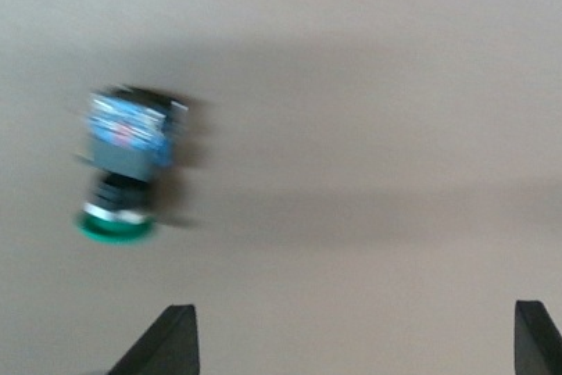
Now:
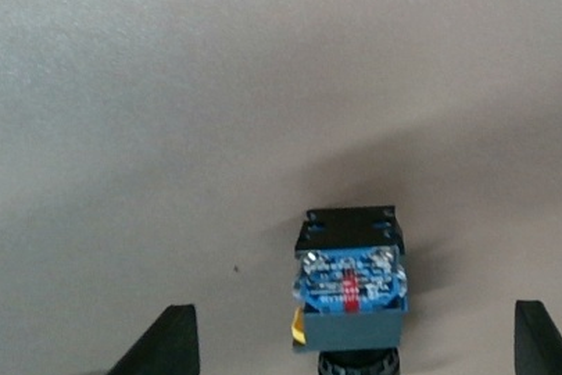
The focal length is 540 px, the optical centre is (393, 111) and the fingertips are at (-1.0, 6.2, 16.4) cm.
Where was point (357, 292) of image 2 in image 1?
[126, 134]
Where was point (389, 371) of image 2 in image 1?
[135, 197]
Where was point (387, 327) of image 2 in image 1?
[139, 163]
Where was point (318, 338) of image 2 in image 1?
[96, 157]
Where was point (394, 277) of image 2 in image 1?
[156, 135]
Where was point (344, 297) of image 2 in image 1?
[117, 134]
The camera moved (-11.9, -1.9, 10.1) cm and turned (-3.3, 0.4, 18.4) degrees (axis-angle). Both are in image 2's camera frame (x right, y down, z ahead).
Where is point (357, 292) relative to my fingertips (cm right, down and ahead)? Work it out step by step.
Match in image 1: (126, 134)
Lens distortion: small
Corrected for the turn = (126, 134) rotated by (3.3, -0.4, -18.4) degrees = (139, 187)
Parallax in x = 139 - 357 = -218 px
Pixels from centre = 139 - 393 = -254 px
Depth = (focal length * move right - pixels from centre * move ahead) / parallax = (540 * (-11.9) - (-254) * 10.1) / (-218) = (-6426 - (-2565.4)) / (-218) = -3860.6 / (-218) = 17.7 cm
Right of the camera = (x - centre x) * depth / focal length = (357 - 393) * 17.7 / 540 = -1.2 cm
Down from the camera = (y - centre y) * depth / focal length = (292 - 111) * 17.7 / 540 = 5.9 cm
From the fingertips = (right, down, depth) - fingertips = (-1.2, 5.9, 17.7) - (-1.0, 6.2, 16.4) = (-0.2, -0.3, 1.3) cm
Is that point where the fingertips would close? maybe
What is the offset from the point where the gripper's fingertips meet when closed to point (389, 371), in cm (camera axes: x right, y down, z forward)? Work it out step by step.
Match in image 1: (135, 197)
Lens distortion: small
Corrected for the turn = (135, 197) rotated by (3.3, -0.4, -18.4) degrees = (169, 243)
Parallax in x = 169 - 389 = -220 px
Pixels from centre = 169 - 393 = -224 px
Depth = (focal length * move right - pixels from centre * move ahead) / parallax = (540 * (-11.9) - (-224) * 10.1) / (-220) = (-6426 - (-2262.4)) / (-220) = -4163.6 / (-220) = 18.9 cm
Right of the camera = (x - centre x) * depth / focal length = (389 - 393) * 18.9 / 540 = -0.1 cm
Down from the camera = (y - centre y) * depth / focal length = (371 - 111) * 18.9 / 540 = 9.1 cm
From the fingertips = (right, down, depth) - fingertips = (-0.1, 9.1, 18.9) - (-1.0, 6.2, 16.4) = (0.9, 2.9, 2.5) cm
Is that point where the fingertips would close? no
